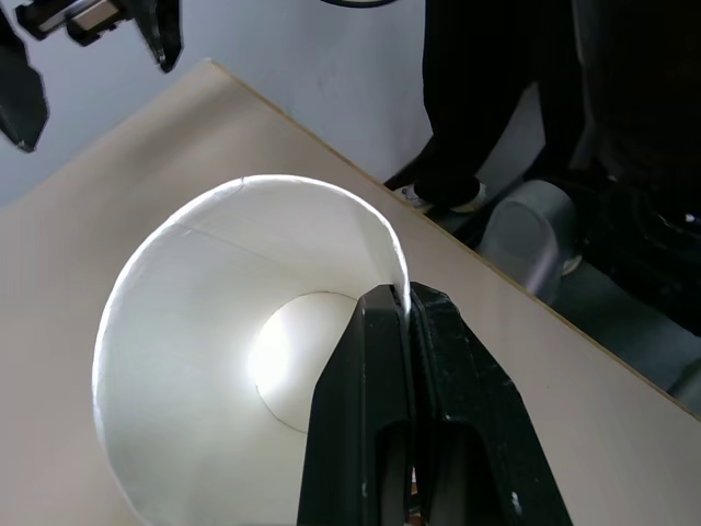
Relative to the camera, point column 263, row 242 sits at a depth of twelve centimetres.
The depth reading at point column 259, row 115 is forty-five centimetres.
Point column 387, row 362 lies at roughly seven centimetres from the camera.
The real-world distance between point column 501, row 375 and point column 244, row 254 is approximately eight centimetres.
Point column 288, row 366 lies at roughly fifteen centimetres from the camera.
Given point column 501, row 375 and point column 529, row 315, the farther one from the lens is point column 529, row 315.
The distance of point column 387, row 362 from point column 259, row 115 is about forty-three centimetres.
